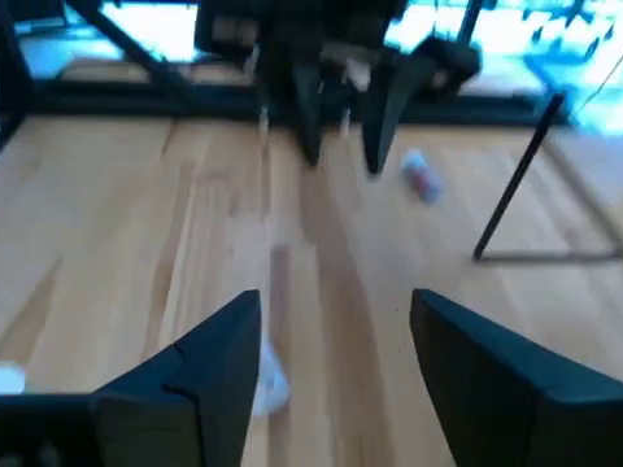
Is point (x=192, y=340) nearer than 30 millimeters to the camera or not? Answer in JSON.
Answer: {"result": false}
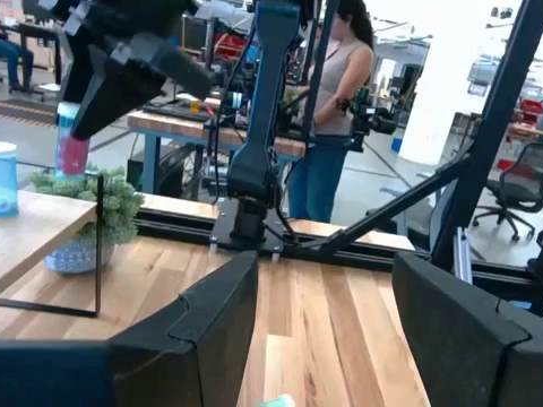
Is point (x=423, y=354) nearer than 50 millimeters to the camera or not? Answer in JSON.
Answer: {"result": false}
